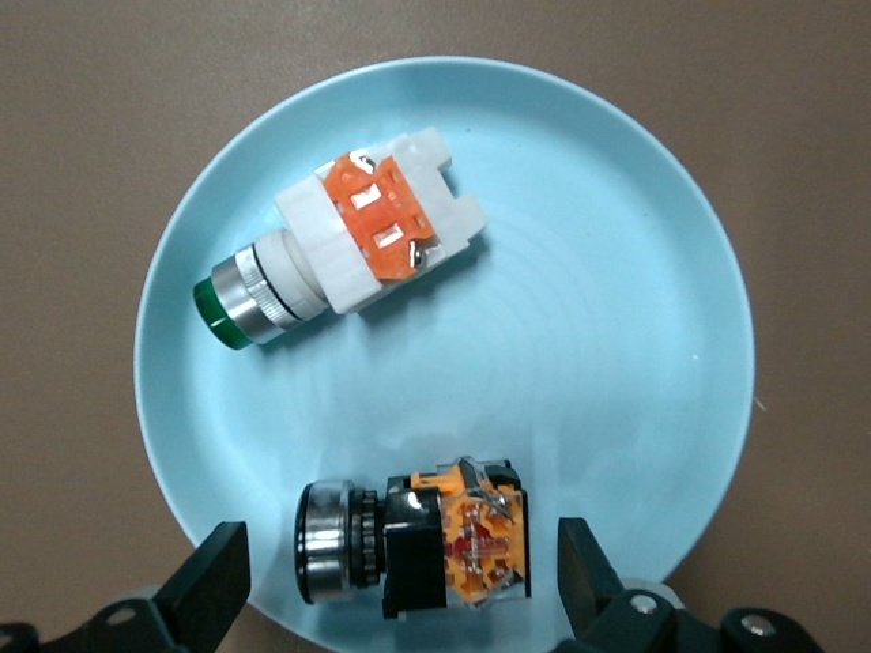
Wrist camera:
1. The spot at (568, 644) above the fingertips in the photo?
No.
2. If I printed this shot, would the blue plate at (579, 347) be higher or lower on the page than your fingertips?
The blue plate at (579, 347) is higher in the shot.
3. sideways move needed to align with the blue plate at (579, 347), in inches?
Estimate: 2 inches to the right.
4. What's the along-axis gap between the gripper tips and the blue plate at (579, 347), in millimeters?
It's 9 millimeters.
